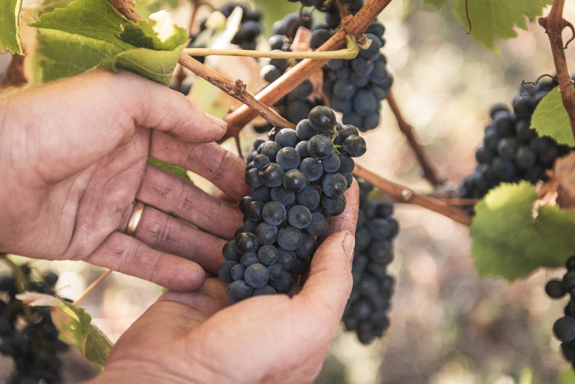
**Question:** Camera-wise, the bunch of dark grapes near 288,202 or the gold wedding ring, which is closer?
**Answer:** The bunch of dark grapes.

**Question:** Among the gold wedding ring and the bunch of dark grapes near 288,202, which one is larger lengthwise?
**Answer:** The bunch of dark grapes.

